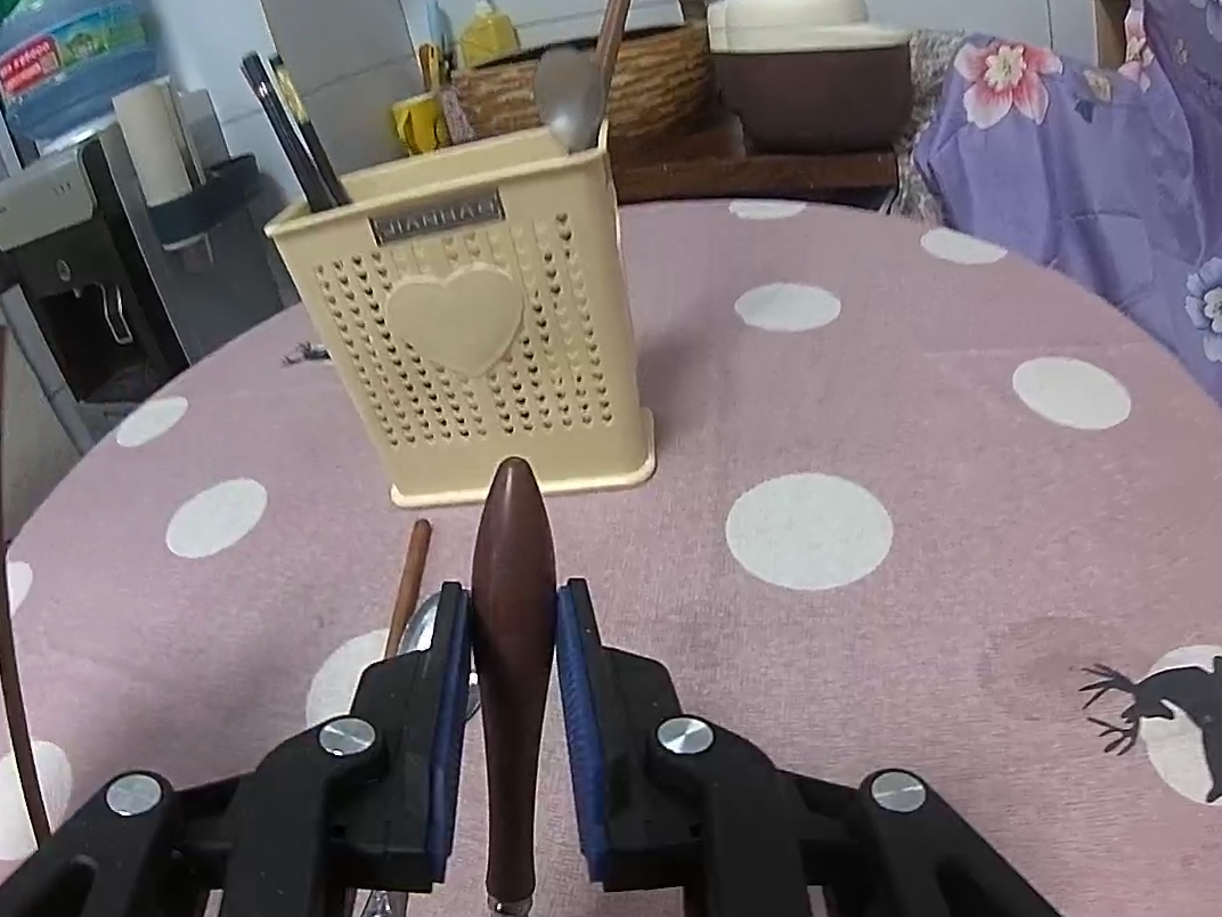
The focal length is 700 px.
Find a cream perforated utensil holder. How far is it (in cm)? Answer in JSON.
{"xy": [470, 307], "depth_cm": 27.8}
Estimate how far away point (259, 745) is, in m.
0.245
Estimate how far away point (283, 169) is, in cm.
99.9
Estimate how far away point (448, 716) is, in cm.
8.4
